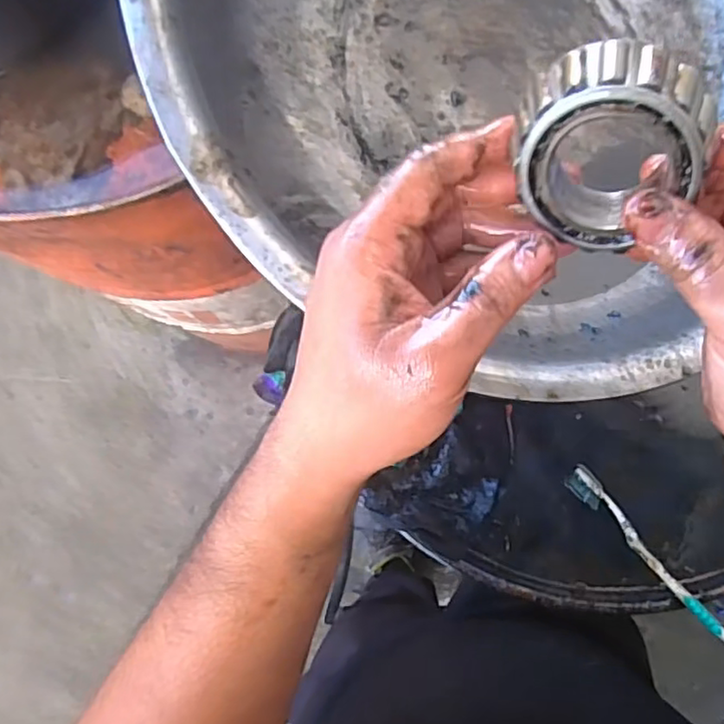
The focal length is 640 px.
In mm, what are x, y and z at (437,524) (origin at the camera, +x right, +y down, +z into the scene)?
(61, 129, 488)

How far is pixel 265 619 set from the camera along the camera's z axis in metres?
0.270

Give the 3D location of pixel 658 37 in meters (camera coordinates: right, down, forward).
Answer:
(0.260, -0.280, 0.539)

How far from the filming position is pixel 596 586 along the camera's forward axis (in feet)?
1.617

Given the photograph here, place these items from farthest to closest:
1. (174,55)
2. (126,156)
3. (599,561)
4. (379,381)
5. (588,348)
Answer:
(126,156) > (599,561) > (588,348) > (174,55) > (379,381)

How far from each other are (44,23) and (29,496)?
3.719ft

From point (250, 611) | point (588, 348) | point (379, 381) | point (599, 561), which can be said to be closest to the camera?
point (379, 381)

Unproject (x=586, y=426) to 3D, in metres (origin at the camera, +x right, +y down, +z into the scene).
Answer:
(0.192, 0.055, 0.512)

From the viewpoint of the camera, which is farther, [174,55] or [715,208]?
[174,55]

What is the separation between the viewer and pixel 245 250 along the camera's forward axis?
39.2 centimetres

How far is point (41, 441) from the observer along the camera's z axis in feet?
4.811

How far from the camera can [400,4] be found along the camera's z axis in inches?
21.27

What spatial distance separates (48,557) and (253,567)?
1364 mm

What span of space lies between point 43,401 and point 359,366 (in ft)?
4.594

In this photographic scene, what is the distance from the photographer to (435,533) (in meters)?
0.485

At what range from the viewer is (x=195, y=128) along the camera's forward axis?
39.8 cm

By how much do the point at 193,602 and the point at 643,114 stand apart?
0.817 feet

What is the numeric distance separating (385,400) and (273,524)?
0.232 ft

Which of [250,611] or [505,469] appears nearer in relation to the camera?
[250,611]

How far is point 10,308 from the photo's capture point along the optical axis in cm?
149.5

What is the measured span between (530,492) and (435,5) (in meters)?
0.406

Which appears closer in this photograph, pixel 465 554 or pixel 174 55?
pixel 174 55

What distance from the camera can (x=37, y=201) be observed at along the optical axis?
1.861 ft
